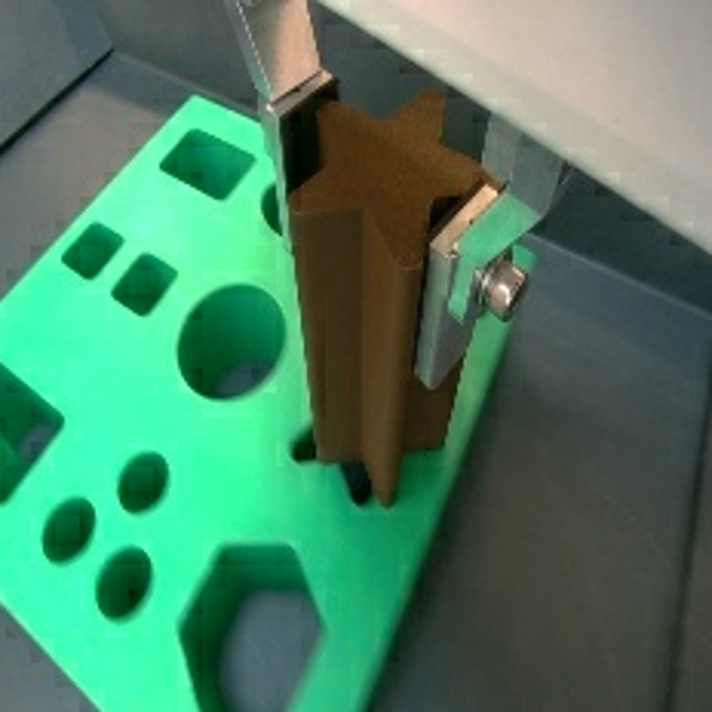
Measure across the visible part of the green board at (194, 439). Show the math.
Actual size ≈ 22.7 cm
Edges: (15, 291), (401, 609)
Apparent size = sqrt((401 - 15)^2 + (609 - 291)^2) = 500 px
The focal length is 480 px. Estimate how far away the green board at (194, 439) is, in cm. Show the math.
Distance from the camera = focal length * actual size / apparent size = 480 * 22.7 / 500 = 21.8 cm
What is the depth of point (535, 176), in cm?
9.2
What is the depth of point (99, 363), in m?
0.23
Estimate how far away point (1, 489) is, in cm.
21.0
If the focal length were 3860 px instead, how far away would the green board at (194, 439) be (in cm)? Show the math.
Distance from the camera = focal length * actual size / apparent size = 3860 * 22.7 / 500 = 175.2 cm
